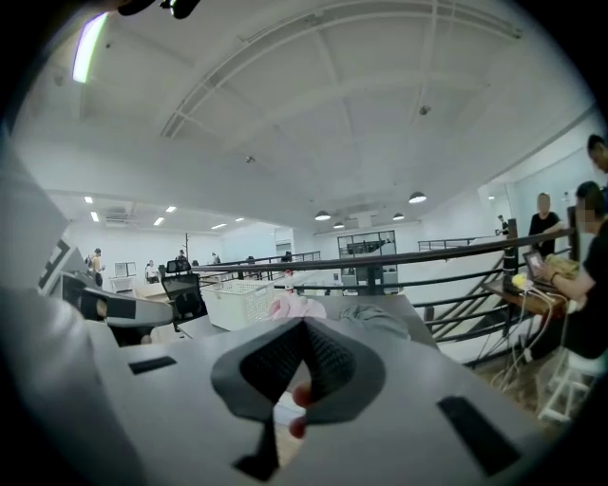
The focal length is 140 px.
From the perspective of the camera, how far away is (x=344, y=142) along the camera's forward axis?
9.916 feet

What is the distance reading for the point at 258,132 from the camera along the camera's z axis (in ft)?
8.216

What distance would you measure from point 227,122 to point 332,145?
240.2 cm

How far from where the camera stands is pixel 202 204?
99.24 inches

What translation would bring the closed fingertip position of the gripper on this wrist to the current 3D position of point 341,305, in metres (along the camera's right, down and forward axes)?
(0.237, 0.325, 0.765)

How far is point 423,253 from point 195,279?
2.612 metres

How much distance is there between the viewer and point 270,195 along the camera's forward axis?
4350 millimetres

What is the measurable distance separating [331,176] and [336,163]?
58.9 cm

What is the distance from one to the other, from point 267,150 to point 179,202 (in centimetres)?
230.8

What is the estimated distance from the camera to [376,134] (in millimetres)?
2674

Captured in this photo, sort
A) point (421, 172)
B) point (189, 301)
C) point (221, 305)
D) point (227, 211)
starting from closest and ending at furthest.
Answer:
point (221, 305) < point (189, 301) < point (227, 211) < point (421, 172)

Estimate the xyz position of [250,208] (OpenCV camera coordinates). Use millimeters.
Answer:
(-1489, -1021, 3672)

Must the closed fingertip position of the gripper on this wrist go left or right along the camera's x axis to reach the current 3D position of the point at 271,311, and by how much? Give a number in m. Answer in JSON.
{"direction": "left", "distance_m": 0.127}

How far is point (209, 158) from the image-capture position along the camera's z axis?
249.2 centimetres

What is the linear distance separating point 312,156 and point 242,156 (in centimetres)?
178.9

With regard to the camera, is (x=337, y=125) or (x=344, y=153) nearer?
(x=337, y=125)

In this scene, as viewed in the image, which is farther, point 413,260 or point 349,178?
point 349,178

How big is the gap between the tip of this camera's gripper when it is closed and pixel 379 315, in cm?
43.7

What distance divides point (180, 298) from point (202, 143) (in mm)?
3025

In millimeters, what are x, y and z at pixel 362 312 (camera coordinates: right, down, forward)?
(191, 224, 441)

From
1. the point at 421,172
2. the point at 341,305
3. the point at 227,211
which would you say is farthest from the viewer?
the point at 421,172

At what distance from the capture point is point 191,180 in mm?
2226

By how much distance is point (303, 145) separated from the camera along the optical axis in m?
3.079

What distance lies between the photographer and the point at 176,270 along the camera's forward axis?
5.084 feet

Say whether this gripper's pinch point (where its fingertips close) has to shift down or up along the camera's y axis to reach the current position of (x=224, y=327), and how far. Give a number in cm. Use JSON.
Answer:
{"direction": "down", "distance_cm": 36.0}

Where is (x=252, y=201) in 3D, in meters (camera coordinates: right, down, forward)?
(-1.463, -1.221, 3.720)
